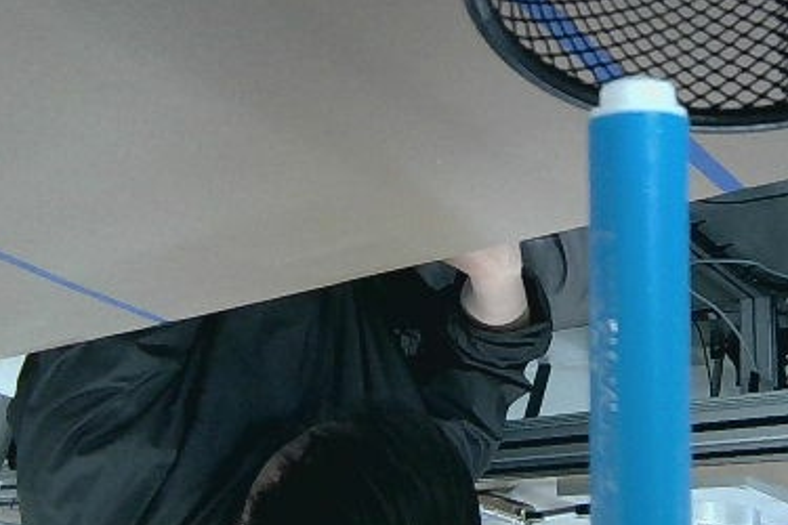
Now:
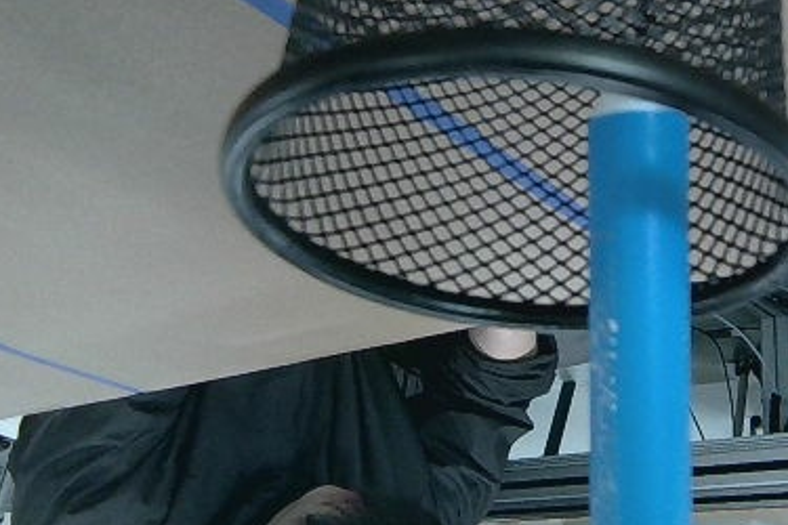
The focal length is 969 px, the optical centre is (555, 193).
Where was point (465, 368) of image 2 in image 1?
[459, 334]
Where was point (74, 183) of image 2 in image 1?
[149, 71]
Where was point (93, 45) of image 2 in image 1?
out of view
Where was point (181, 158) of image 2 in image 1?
[264, 41]
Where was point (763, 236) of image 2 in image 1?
out of view
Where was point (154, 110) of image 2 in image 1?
out of view
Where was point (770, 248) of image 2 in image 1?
out of view
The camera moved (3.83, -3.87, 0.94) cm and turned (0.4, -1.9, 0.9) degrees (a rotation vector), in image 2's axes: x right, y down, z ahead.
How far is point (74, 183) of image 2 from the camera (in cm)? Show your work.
Match in image 1: (149, 71)
Lens distortion: small
Corrected for the turn = (149, 71) rotated by (-0.4, 1.9, -0.9) degrees = (185, 85)
Shift in x = 185 - 74 = 111 px
Pixels from centre = 185 - 555 = -370 px
Depth = (focal length × move right - pixels from centre × move ahead) / shift = (969 × 3.83 - (-370) × 0.94) / 111 = (3711.27 - (-347.8)) / 111 = 4059.07 / 111 = 36.6 cm
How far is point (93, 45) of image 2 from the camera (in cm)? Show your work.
Match in image 1: out of view, so can't triangulate
Depth by eye ≈ 28.4 cm
